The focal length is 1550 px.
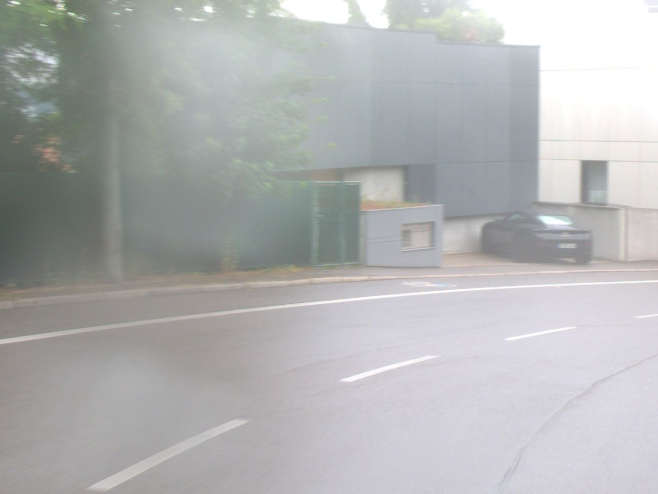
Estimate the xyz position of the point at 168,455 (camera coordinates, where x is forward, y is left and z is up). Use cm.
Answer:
(966, 100, -129)

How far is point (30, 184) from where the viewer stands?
2335 centimetres

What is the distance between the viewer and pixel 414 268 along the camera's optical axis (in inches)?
1294

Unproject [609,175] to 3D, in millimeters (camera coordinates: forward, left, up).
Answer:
(49965, -9013, 2272)

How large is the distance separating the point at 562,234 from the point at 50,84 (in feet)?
49.9

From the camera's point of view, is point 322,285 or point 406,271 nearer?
point 322,285

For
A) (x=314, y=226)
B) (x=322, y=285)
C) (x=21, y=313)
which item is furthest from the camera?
(x=314, y=226)

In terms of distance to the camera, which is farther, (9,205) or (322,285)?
(322,285)

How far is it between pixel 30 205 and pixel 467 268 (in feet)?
45.5

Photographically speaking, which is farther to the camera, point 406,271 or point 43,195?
point 406,271

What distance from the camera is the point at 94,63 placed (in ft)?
77.9

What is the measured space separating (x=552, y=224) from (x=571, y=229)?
0.51 m

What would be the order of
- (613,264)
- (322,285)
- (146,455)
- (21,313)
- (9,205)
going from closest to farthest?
1. (146,455)
2. (21,313)
3. (9,205)
4. (322,285)
5. (613,264)

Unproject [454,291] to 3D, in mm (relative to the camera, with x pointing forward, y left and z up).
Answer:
(28240, -2292, -806)

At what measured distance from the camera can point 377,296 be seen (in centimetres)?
2571

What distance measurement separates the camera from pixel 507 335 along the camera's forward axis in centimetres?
2012

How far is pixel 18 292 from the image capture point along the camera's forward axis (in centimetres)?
2253

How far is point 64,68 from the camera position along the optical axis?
24063 mm

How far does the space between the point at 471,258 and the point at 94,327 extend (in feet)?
73.2

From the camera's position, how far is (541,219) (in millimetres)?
39446

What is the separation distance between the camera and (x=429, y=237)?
34472 mm

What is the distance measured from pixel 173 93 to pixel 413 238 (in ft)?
35.4

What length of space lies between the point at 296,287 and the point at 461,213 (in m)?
15.3
